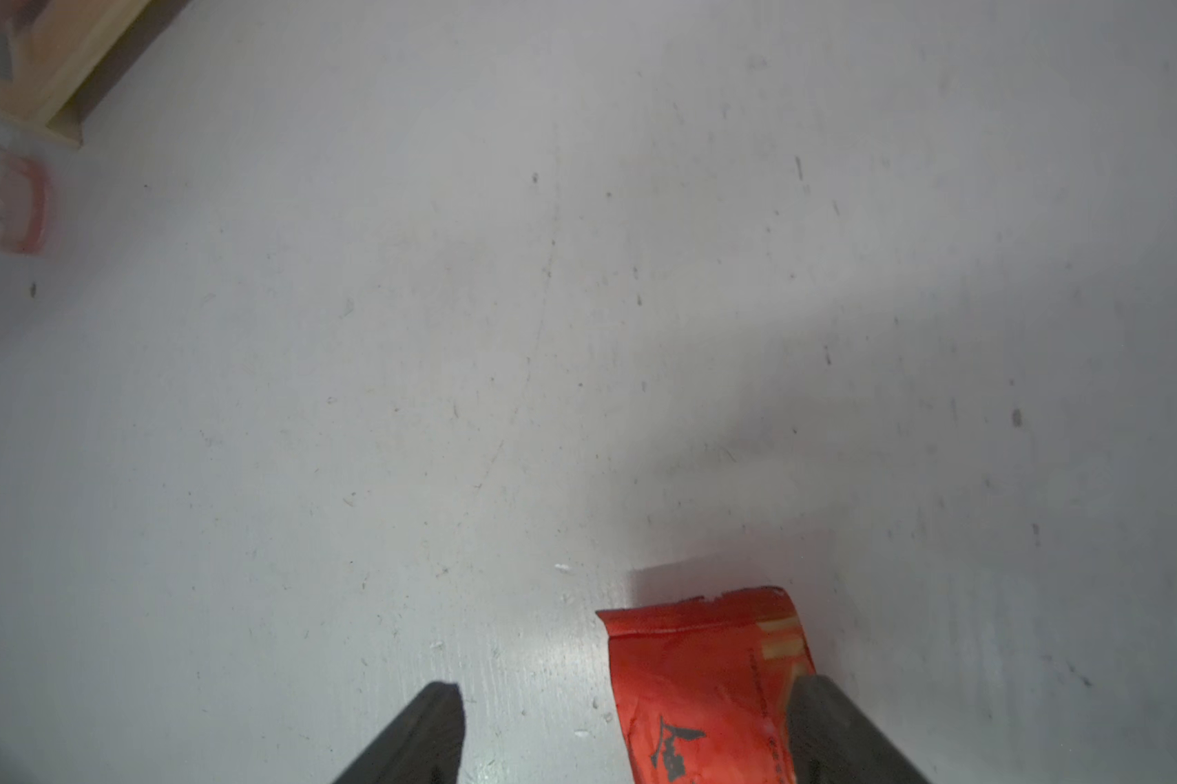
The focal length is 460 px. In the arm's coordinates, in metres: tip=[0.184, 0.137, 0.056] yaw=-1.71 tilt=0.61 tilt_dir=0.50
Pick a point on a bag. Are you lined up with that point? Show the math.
Bag: at (703, 701)
Spot straight below the gripper: (639, 631)
Gap right in the picture ≈ 0.018 m
Gap up in the picture ≈ -0.013 m
Picture right, in the arm's axes = (cos(yaw), sin(yaw)) = (cos(-1.71), sin(-1.71)) = (-0.139, -0.990)
Picture up, in the arm's axes = (-sin(yaw), cos(yaw)) = (0.990, -0.139)
Move = gap right × picture right + gap up × picture up = 0.018 × (-0.139, -0.990) + (-0.013) × (0.990, -0.139) = (-0.015, -0.016) m
Goal = tip + move = (0.184, 0.137) + (-0.015, -0.016) = (0.169, 0.121) m
Distance to move = √((-0.015)² + (-0.016)²) = 0.022 m
Lined up (within 0.02 m)? 0.022 ≥ 0.02, so no
